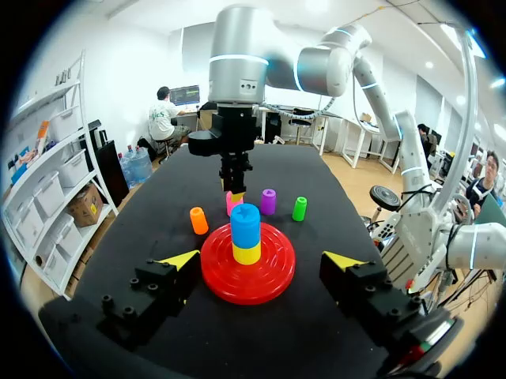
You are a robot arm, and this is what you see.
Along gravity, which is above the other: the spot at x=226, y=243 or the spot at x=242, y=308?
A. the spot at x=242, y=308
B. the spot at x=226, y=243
B. the spot at x=226, y=243
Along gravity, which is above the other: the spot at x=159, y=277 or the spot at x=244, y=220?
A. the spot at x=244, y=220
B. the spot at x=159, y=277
B. the spot at x=159, y=277
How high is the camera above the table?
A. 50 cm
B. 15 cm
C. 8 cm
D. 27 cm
D. 27 cm
